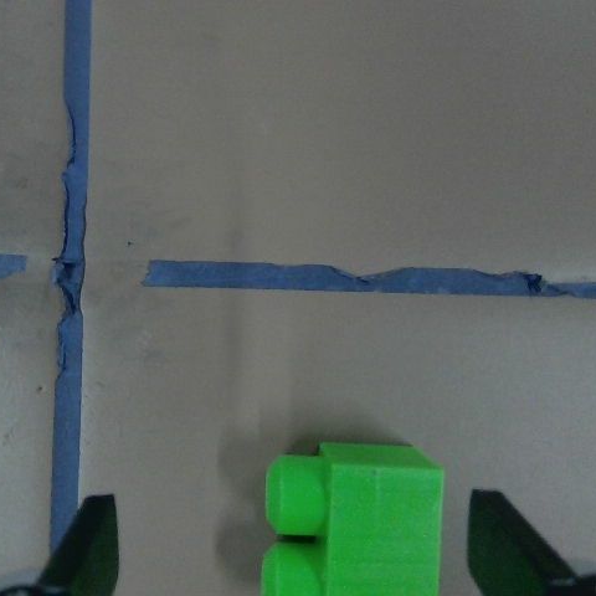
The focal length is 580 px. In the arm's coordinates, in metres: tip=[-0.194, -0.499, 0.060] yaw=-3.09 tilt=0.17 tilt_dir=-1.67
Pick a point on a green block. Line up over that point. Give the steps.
Green block: at (353, 509)
Where the gripper would land: (279, 472)
Offset right in the image ~ 0.024 m
Offset up in the image ~ -0.010 m
Image right, in the arm's axes = (cos(yaw), sin(yaw)) = (cos(-3.09), sin(-3.09)) = (-0.999, -0.052)
Image up, in the arm's axes = (-sin(yaw), cos(yaw)) = (0.052, -0.999)
Move = offset right * image right + offset up * image up = 0.024 * (-0.999, -0.052) + (-0.010) * (0.052, -0.999) = (-0.024, 0.009) m
New position = tip + move = (-0.194, -0.499) + (-0.024, 0.009) = (-0.218, -0.490) m
Distance to move = sqrt((-0.024)**2 + 0.009**2) = 0.026 m
Lined up before moving (within 0.02 m)? 0.026 >= 0.02, so no
